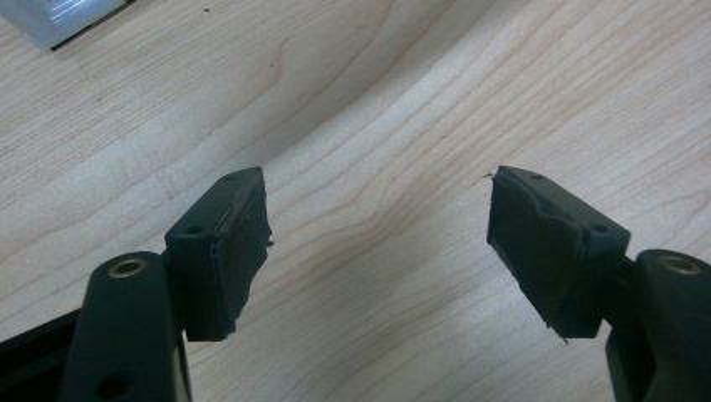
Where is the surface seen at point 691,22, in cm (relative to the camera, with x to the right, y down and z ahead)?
(12.8, -6.8, 13.8)

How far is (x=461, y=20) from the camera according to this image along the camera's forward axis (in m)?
0.139

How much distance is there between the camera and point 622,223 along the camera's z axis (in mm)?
128

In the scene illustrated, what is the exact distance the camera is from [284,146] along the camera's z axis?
0.134 m

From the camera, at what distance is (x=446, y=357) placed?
12.3 centimetres

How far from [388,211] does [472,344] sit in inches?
2.11

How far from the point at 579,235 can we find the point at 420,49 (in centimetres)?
9.5

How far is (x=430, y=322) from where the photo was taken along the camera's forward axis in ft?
0.409

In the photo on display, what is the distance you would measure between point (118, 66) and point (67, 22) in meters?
0.021

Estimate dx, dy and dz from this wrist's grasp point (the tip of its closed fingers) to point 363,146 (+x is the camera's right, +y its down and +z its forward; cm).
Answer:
(-0.2, -1.5, 2.6)

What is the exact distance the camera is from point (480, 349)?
123 mm

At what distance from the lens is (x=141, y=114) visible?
13.6 cm

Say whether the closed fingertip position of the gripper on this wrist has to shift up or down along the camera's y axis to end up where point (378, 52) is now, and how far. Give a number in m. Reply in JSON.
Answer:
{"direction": "up", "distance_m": 0.052}

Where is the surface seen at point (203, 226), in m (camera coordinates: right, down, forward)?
(-0.030, 0.005, 0.073)

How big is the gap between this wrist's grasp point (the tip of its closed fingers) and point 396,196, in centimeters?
2.5

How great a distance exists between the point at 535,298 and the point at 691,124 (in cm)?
10.7

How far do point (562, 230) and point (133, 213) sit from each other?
0.445 feet

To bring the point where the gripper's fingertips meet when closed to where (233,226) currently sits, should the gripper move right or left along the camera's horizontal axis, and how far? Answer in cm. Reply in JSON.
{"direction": "left", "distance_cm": 3.1}

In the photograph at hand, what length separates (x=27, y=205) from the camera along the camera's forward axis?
132mm

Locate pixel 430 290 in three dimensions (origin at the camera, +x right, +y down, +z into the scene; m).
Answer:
(0.026, 0.031, 0.126)

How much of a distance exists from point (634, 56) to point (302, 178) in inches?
5.24

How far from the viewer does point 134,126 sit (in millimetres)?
135
